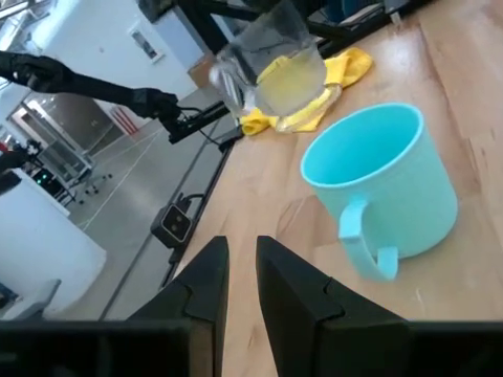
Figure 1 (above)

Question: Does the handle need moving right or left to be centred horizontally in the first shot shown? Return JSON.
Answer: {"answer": "left"}

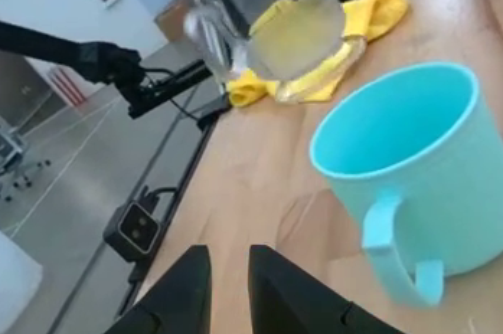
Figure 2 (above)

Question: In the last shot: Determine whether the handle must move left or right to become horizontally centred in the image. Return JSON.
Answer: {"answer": "left"}

